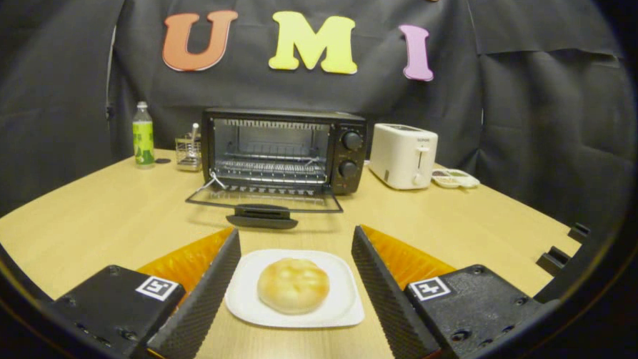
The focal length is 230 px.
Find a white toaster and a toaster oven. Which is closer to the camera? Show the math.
White toaster: at (402, 155), depth ≈ 52.4 cm
Toaster oven: at (281, 155), depth ≈ 64.6 cm
Depths: 52.4 < 64.6
Closer: white toaster
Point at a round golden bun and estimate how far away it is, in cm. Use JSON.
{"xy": [294, 285], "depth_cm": 19.0}
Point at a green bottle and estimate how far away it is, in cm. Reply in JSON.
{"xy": [141, 124], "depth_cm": 52.7}
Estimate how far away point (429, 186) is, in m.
0.570
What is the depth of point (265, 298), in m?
0.186
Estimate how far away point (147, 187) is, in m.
0.443
